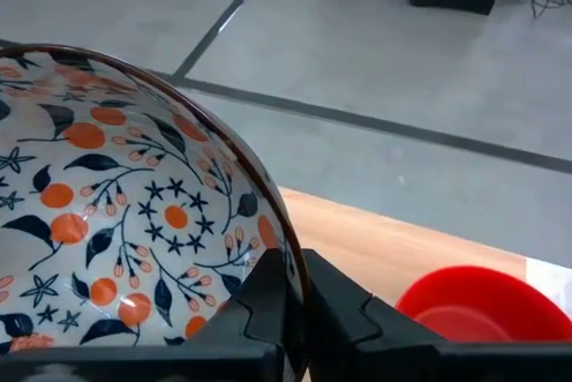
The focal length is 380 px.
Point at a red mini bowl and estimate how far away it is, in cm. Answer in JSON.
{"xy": [469, 301], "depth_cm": 27.2}
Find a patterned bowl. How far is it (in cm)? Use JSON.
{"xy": [119, 192], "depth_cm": 14.6}
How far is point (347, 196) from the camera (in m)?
1.580
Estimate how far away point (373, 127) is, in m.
1.798
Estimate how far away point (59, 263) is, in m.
0.151
